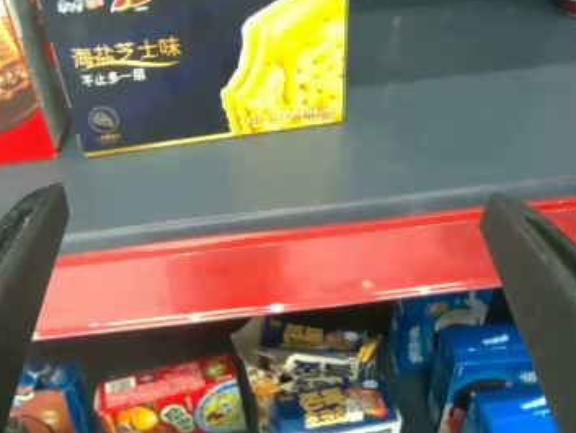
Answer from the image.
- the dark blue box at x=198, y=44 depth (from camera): 268 millimeters
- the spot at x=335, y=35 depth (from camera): 284 millimeters
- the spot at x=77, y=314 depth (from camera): 235 millimeters
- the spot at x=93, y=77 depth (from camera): 263 millimeters
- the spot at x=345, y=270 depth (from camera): 250 millimeters
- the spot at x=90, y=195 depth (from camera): 259 millimeters
